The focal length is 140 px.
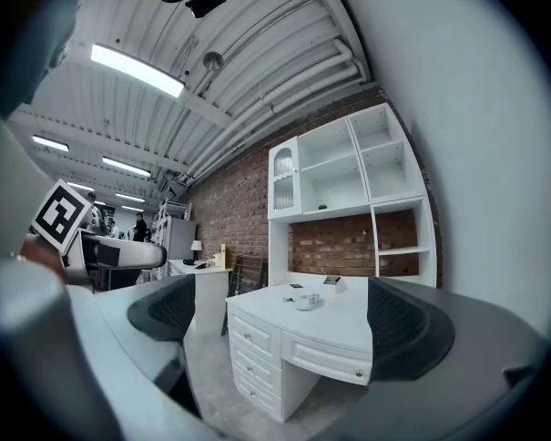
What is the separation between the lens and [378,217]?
830 mm

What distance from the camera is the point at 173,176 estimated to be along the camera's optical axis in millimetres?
3177

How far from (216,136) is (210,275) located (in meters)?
2.27

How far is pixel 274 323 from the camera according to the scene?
1.595ft

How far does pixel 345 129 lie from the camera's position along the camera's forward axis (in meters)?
0.84

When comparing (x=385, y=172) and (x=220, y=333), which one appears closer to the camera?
(x=385, y=172)

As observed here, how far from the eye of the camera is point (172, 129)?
1.80 m

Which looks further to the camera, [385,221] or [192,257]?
[192,257]

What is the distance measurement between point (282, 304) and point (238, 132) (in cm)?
204.0

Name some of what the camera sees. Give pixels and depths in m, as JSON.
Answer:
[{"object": "pale pouch", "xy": [306, 302], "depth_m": 0.580}]

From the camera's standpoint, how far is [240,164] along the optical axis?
6.664 ft

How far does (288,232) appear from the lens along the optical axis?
50.98 inches

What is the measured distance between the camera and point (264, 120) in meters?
1.43

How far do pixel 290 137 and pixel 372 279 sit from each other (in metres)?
1.75

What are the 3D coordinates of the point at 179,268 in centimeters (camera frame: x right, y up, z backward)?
(-119.1, -61.1, -147.9)

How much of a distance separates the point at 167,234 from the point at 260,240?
205.6cm

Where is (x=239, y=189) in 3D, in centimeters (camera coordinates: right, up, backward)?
(-51.7, 45.3, -191.9)

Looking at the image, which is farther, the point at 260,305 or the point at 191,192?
the point at 191,192
